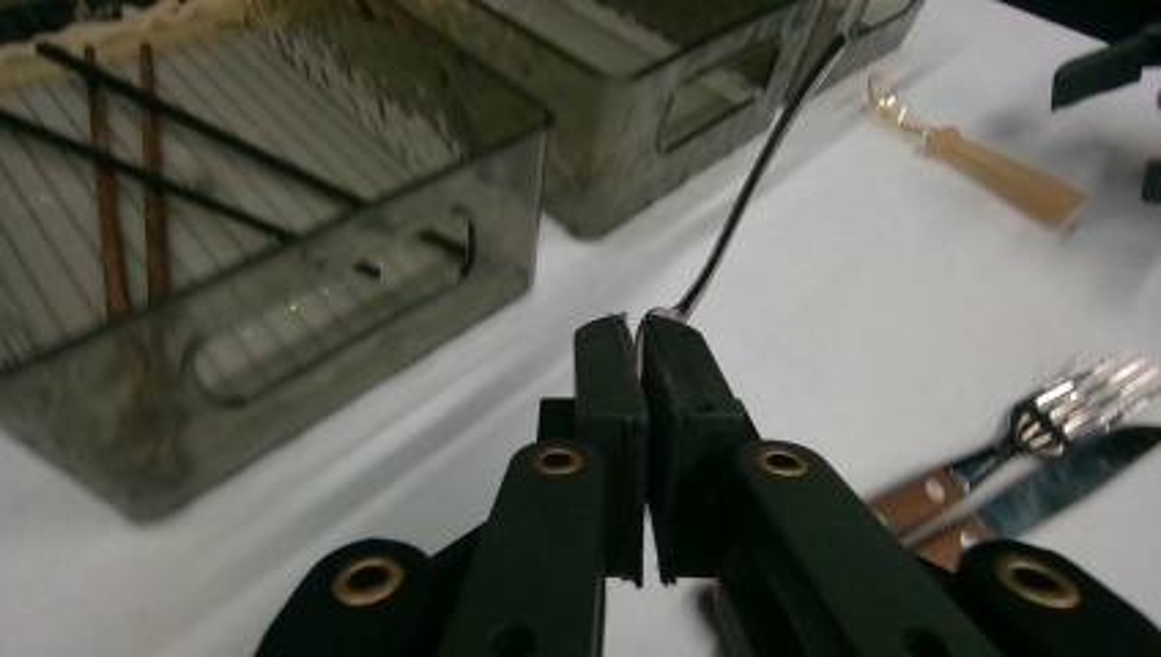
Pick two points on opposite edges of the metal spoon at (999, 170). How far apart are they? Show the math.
Real size ≈ 12.6 cm
Opposite edges: (870, 96), (1071, 212)
Size in pixels = √((1071 - 870)² + (212 - 96)²) = 232 px
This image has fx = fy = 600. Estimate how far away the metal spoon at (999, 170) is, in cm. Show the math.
Depth = focal length × real size / size in pixels = 600 × 12.6 / 232 = 32.6 cm
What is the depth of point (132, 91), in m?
0.27
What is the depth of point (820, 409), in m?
0.22
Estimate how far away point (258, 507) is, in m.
0.17
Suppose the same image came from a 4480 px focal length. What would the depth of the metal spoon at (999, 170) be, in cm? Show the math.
Depth = focal length × real size / size in pixels = 4480 × 12.6 / 232 = 243.3 cm
